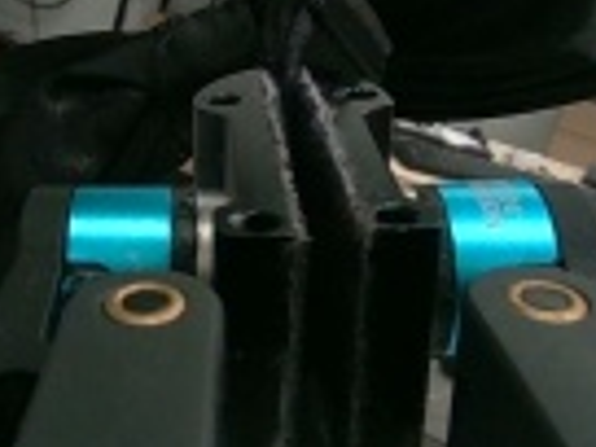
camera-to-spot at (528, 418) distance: 6.6 cm
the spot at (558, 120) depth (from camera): 245.0 cm
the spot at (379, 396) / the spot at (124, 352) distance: 3.0 cm
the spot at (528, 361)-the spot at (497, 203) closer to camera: the spot at (528, 361)
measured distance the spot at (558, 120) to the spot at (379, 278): 246.3 cm
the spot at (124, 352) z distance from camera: 6.7 cm
